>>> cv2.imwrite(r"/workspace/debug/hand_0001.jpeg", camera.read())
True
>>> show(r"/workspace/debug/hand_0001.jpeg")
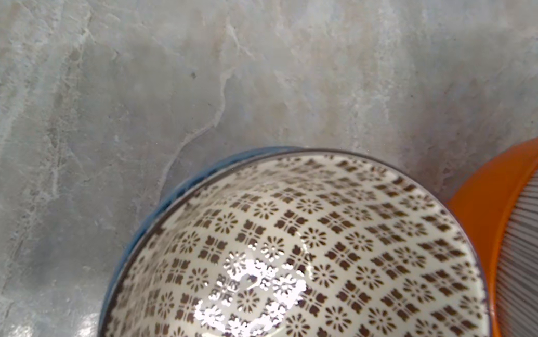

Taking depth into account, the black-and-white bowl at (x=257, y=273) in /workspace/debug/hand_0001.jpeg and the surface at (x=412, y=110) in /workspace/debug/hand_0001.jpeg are 12.2 cm apart.
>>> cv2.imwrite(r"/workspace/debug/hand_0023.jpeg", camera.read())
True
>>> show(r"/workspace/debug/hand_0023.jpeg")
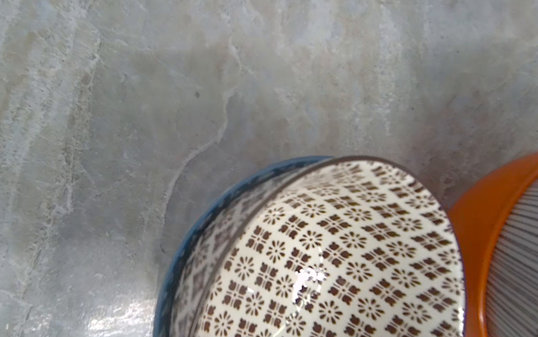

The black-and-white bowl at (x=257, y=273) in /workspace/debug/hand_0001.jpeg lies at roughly 16.0 cm from the camera.
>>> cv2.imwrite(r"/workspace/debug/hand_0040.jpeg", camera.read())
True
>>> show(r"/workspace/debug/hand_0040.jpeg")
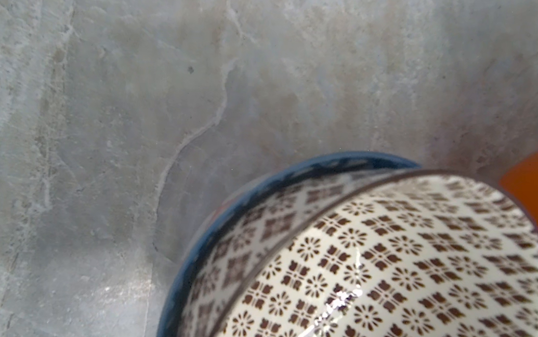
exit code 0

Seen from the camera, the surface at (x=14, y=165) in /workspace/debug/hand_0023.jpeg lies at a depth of 13.6 cm.
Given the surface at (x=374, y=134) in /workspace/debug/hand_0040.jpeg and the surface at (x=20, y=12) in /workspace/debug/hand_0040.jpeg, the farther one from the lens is the surface at (x=374, y=134) in /workspace/debug/hand_0040.jpeg.
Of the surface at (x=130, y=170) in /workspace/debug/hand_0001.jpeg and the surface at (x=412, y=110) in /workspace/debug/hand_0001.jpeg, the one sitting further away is the surface at (x=412, y=110) in /workspace/debug/hand_0001.jpeg.
